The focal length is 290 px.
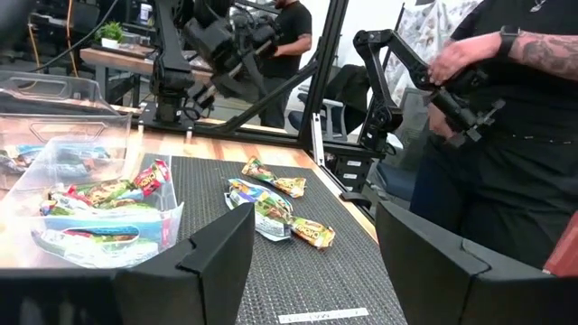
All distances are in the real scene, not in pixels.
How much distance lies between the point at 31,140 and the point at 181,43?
36.5 centimetres

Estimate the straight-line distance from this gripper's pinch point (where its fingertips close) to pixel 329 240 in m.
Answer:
0.316

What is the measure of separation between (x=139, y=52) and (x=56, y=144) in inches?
77.29

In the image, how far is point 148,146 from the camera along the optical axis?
608 millimetres

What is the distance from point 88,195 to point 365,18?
338.7cm

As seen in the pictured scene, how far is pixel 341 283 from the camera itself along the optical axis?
1.178ft

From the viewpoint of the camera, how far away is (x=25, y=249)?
0.268 meters

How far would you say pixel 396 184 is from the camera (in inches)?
76.79

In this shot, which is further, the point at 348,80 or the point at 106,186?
the point at 348,80

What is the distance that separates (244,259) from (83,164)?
0.427 meters

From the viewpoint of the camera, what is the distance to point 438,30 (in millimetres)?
2471

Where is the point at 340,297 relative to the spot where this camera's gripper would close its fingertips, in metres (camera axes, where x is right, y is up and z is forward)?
(0.047, -0.133, 0.226)

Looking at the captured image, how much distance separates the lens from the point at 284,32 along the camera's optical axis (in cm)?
223.2

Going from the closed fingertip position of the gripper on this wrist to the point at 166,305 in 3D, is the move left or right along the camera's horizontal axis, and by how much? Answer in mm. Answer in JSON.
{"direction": "left", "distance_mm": 30}

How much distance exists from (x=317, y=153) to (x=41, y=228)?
586 mm

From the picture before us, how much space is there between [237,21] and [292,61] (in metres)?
1.920

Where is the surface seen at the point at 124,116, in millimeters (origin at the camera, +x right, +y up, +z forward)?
(-245, 71, 426)

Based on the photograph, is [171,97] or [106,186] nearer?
[106,186]

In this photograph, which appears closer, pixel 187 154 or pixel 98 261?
pixel 98 261

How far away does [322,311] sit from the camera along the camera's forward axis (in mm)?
312

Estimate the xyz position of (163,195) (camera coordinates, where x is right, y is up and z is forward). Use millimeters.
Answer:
(-178, -41, 405)

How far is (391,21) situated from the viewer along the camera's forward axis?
304.5cm

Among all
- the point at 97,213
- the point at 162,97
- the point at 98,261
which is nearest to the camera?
the point at 98,261

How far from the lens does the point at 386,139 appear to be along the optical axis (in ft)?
3.026

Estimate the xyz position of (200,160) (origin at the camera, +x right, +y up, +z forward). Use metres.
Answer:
(-0.187, 0.011, 0.607)

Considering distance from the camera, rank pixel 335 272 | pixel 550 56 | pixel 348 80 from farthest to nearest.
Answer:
pixel 348 80 → pixel 550 56 → pixel 335 272

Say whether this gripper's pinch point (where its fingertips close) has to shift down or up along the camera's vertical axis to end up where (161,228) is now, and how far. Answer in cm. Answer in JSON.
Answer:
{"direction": "down", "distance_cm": 4.9}
